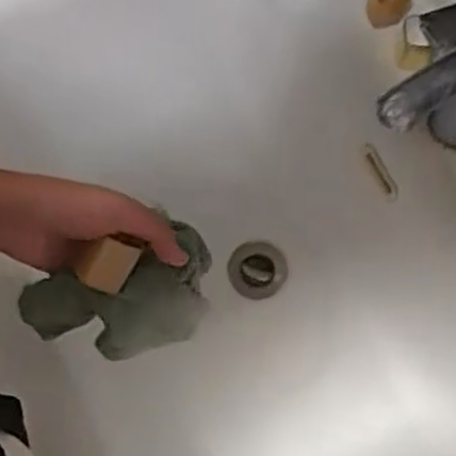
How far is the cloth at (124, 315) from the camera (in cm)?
50.9
